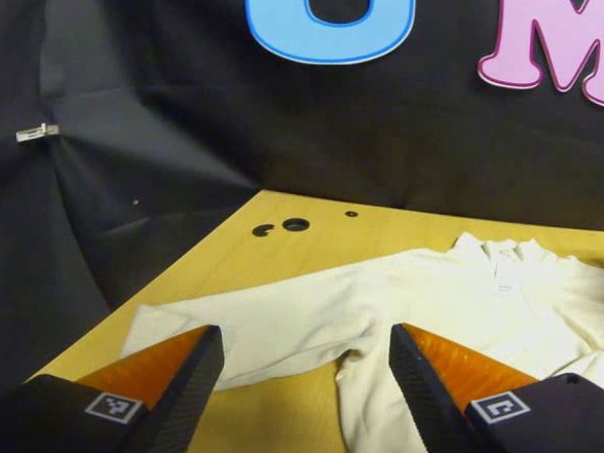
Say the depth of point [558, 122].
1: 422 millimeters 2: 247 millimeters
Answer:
1
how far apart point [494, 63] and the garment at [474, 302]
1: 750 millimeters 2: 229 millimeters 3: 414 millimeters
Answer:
3
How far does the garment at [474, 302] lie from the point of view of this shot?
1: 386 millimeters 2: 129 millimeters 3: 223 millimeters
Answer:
1
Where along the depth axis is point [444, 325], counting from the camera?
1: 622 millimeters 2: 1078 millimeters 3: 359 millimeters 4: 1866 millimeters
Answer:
3
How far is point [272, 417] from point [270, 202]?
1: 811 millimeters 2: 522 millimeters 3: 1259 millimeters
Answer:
2
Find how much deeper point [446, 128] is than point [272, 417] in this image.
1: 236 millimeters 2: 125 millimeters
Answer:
1
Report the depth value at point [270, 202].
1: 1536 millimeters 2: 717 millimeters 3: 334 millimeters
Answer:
2
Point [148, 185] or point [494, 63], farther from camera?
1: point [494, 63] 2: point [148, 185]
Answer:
2
